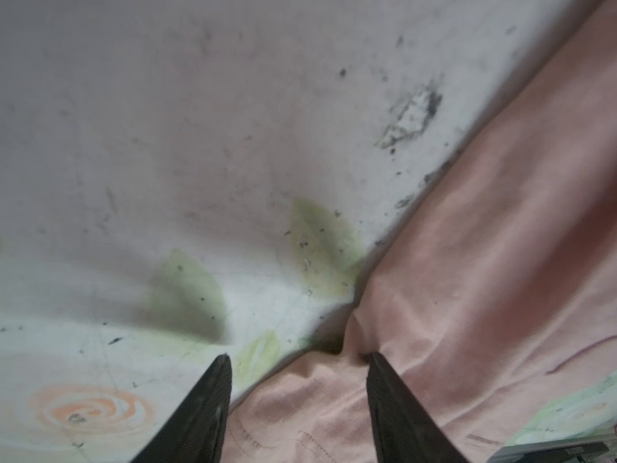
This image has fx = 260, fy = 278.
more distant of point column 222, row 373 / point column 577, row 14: point column 222, row 373
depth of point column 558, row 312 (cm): 9.4
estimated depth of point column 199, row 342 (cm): 9.8
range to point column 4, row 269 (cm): 6.7
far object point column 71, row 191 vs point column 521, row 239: point column 521, row 239
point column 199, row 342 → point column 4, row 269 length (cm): 5.8
